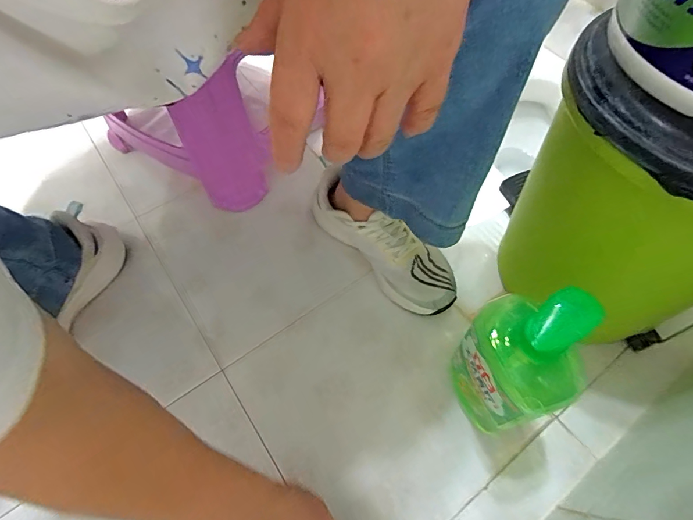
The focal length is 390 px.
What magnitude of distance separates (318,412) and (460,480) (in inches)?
7.29

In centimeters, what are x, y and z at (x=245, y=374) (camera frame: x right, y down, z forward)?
(-13.2, 15.1, 52.5)

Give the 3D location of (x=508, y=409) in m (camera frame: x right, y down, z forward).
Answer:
(0.147, 0.135, 0.341)

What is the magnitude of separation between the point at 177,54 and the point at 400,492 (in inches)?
17.96

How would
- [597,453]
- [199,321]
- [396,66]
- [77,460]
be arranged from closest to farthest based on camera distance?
[396,66] → [77,460] → [597,453] → [199,321]

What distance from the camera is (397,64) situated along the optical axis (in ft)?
0.52

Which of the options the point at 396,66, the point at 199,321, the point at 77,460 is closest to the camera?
the point at 396,66

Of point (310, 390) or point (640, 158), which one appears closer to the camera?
point (640, 158)

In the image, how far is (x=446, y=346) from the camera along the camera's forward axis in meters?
0.52

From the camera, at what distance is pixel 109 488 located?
0.855ft

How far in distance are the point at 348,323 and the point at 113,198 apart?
1.480 feet

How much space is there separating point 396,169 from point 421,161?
36 millimetres

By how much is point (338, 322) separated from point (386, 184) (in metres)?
0.22

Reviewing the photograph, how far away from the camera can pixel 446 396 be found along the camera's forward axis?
1.587 ft

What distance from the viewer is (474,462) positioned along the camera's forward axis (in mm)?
446

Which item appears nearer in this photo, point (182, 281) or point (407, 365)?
point (407, 365)

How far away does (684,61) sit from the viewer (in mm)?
241

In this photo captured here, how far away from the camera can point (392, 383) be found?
1.640 feet

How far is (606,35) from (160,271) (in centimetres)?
60.9

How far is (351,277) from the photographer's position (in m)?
0.57

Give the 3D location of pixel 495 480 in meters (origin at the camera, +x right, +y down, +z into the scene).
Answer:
(0.172, 0.253, 0.435)

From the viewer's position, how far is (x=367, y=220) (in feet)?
1.66
